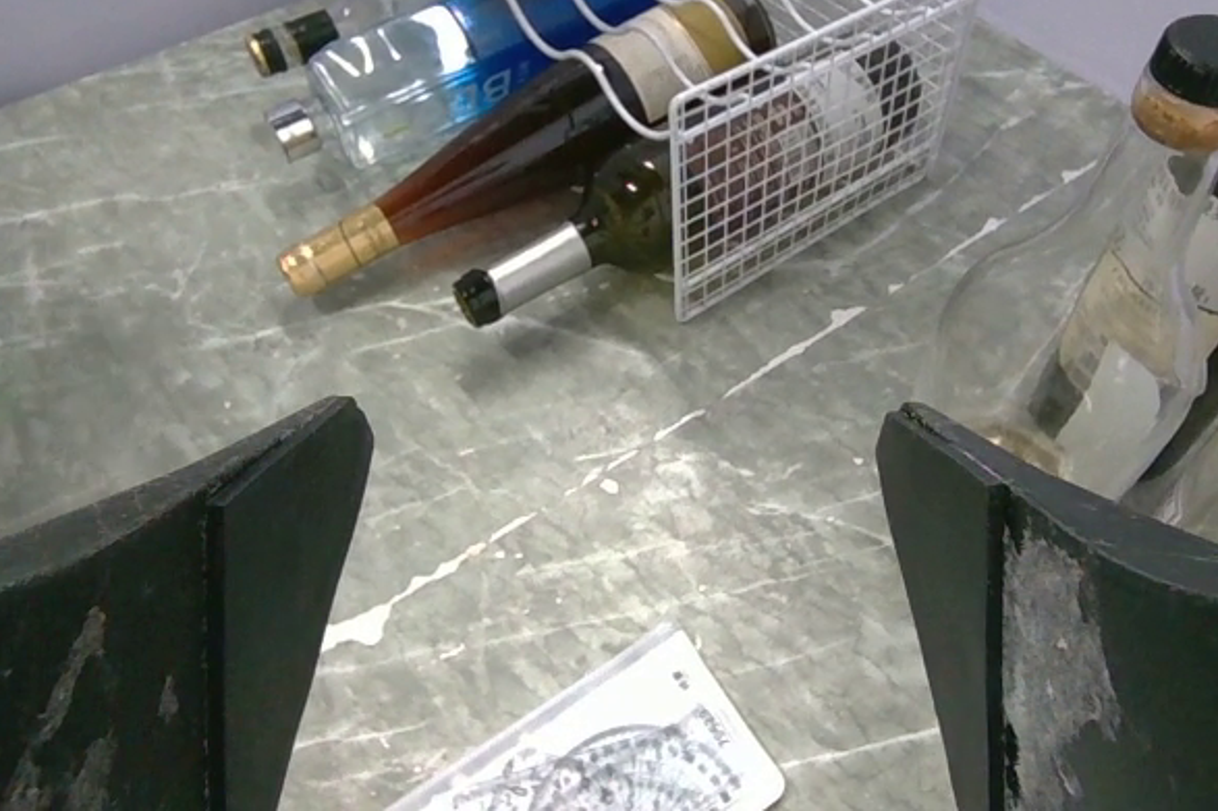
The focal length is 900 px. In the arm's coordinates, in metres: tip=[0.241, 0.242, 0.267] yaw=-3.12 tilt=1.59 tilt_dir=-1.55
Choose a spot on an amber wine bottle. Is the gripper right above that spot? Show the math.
Amber wine bottle: at (797, 146)
Spot straight below the gripper: (649, 800)
Error right in the image ≈ 0.077 m
Error up in the image ≈ 0.285 m
Image right, in the arm's axes = (cos(yaw), sin(yaw)) = (cos(-3.12), sin(-3.12)) = (-1.000, -0.022)
Image up, in the arm's axes = (-sin(yaw), cos(yaw)) = (0.022, -1.000)
Move = error right × image right + error up × image up = 0.077 × (-1.000, -0.022) + 0.285 × (0.022, -1.000) = (-0.071, -0.287) m
Target = tip + move = (0.241, 0.242) + (-0.071, -0.287) = (0.170, -0.045) m
Distance to move = √((-0.071)² + (-0.287)²) = 0.296 m
Lined up (within 0.02 m)? 0.296 ≥ 0.02, so no
